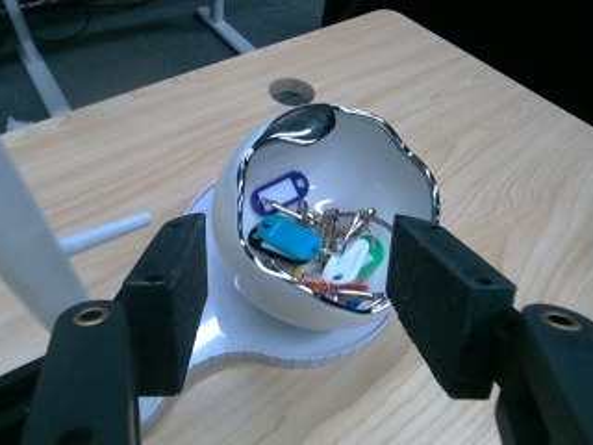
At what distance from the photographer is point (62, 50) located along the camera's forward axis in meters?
1.465

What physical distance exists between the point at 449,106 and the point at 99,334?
1.528 feet

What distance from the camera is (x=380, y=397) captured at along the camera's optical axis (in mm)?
257

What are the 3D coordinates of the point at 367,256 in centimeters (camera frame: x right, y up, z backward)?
(4.6, -2.2, -26.9)

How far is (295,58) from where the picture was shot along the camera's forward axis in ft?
1.548

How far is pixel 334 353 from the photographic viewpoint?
0.836ft

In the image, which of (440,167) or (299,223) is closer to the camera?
(299,223)

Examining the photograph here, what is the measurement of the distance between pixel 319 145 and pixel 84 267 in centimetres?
18.9

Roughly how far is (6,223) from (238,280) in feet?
0.448

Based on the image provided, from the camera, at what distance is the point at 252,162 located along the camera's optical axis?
270mm

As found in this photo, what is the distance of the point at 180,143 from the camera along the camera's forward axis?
36.3 cm

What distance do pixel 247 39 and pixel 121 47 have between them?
0.521m

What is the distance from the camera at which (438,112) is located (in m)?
0.447

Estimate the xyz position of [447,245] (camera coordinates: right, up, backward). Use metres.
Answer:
(0.032, -0.005, -0.088)

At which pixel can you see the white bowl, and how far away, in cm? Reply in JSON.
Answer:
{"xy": [404, 167], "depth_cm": 26.3}

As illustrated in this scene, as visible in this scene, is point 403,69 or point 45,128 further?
point 403,69

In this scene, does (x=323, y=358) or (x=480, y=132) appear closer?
(x=323, y=358)

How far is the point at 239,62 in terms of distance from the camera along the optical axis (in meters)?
0.453
